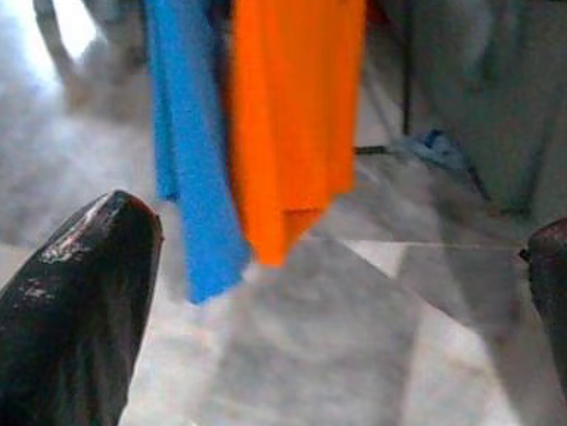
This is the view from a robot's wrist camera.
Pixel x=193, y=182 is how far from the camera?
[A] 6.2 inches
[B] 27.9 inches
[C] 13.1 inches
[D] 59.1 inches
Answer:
[B]
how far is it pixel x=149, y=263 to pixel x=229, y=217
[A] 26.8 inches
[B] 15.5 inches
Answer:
[A]
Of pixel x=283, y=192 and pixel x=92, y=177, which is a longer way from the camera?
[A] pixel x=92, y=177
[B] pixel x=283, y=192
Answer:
[A]
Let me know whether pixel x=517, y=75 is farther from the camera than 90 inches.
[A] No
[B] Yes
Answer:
[A]
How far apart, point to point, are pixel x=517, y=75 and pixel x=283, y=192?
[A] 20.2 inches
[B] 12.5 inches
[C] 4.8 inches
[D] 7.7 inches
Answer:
[A]
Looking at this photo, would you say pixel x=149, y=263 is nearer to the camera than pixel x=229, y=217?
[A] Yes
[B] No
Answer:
[A]
